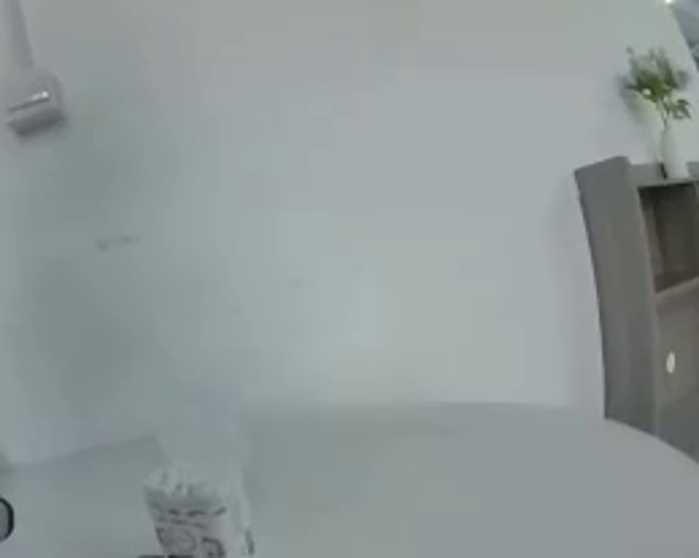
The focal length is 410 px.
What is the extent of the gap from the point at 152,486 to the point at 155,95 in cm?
60.4

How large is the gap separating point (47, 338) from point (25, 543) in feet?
1.10

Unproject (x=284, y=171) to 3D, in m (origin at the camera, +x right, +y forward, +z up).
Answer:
(-0.096, 0.668, 0.175)

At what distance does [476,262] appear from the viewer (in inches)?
31.63

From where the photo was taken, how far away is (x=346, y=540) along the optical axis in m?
0.28

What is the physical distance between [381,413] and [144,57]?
0.66 m

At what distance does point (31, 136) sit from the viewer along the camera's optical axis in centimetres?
50.4

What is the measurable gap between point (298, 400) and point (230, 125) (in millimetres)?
457

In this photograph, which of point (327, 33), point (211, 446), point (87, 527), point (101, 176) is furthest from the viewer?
point (327, 33)

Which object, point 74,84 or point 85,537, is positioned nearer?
point 85,537

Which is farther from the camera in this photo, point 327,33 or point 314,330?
point 327,33

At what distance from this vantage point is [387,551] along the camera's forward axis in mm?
260

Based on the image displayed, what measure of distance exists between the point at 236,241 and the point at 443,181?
395 millimetres

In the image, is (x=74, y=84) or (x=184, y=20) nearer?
(x=74, y=84)

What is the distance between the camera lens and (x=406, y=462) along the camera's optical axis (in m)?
0.40

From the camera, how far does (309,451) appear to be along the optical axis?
17.81 inches

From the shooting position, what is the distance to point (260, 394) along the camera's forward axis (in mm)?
618

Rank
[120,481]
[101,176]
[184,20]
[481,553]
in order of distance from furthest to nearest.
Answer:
[184,20]
[101,176]
[120,481]
[481,553]

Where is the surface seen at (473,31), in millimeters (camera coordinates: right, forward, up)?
(289, 873, 511)

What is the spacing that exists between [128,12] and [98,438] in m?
0.73

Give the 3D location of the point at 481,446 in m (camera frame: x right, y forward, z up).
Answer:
(0.142, 0.419, -0.161)

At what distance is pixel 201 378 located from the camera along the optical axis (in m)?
0.58

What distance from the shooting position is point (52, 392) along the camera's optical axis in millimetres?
482
